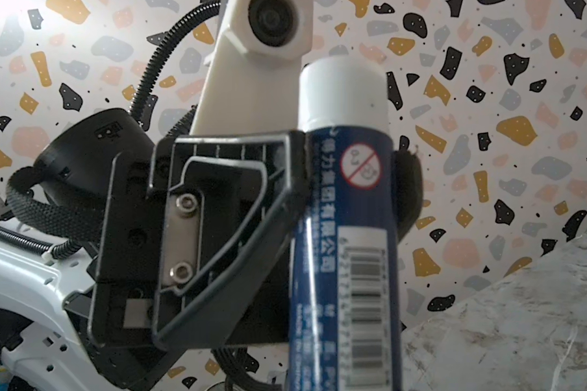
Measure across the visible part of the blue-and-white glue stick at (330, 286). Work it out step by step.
Real size ≈ 2.2 cm
Opposite edges: (291, 286), (397, 286)
Size in the image = 397 − 291 = 106 px
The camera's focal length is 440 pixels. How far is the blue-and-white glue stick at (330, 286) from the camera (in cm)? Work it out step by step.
Distance = focal length × real size / size in the image = 440 × 2.2 / 106 = 9.1 cm
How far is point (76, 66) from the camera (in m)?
0.675
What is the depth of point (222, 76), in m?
0.182
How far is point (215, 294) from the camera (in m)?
0.116
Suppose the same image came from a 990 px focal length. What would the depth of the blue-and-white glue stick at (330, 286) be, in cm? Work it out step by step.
Distance = focal length × real size / size in the image = 990 × 2.2 / 106 = 20.5 cm
